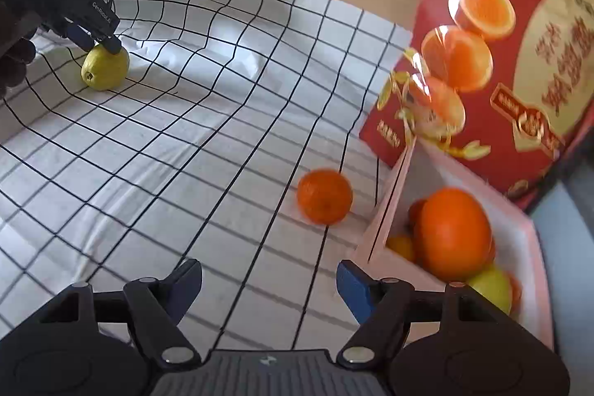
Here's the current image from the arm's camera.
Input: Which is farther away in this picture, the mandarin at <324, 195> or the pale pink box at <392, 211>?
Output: The mandarin is deeper.
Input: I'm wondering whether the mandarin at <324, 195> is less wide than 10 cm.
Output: Yes
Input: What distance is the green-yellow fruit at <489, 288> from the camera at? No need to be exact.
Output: The depth is 20 cm.
